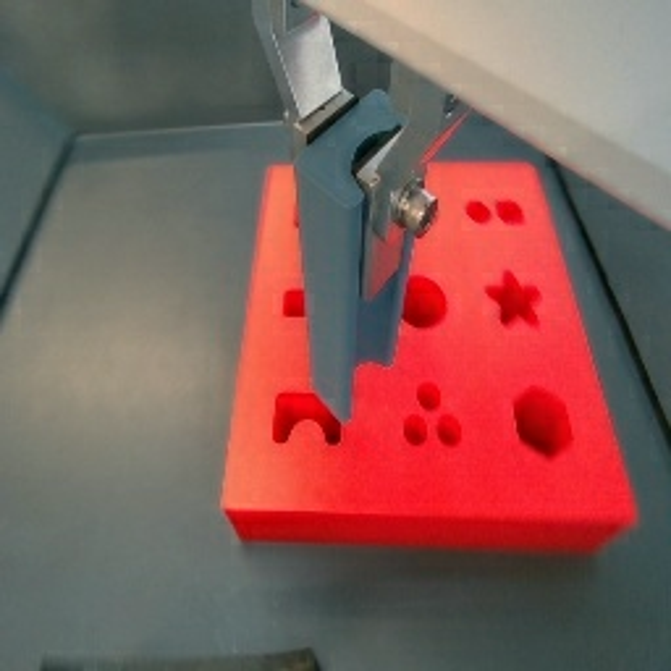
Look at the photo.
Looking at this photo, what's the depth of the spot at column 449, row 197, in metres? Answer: 0.333 metres
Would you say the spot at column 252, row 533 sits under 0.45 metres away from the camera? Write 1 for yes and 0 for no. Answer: 1
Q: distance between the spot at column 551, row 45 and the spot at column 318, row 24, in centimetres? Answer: 7.6 centimetres
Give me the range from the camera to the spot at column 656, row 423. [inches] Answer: 11.6 inches
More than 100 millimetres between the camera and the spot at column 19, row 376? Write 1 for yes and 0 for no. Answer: 1
